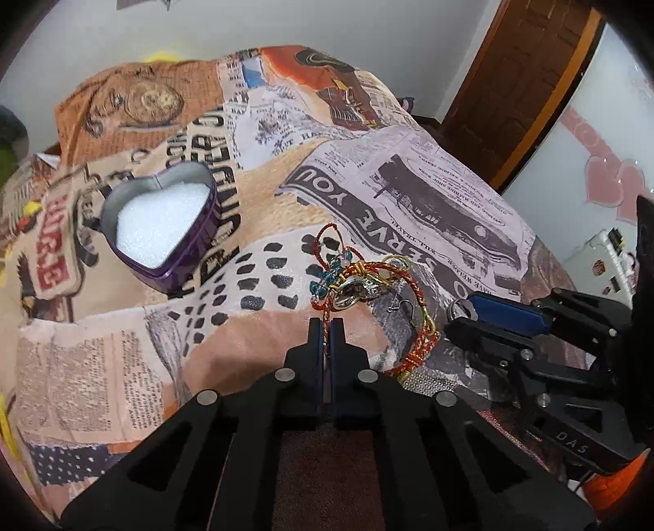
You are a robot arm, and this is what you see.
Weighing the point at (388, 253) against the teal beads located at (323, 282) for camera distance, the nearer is the teal beads located at (323, 282).
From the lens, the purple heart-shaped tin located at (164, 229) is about 151 mm away.
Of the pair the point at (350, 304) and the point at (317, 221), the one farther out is the point at (317, 221).
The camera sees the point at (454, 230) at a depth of 209 mm.
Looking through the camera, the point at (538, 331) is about 106 mm away.
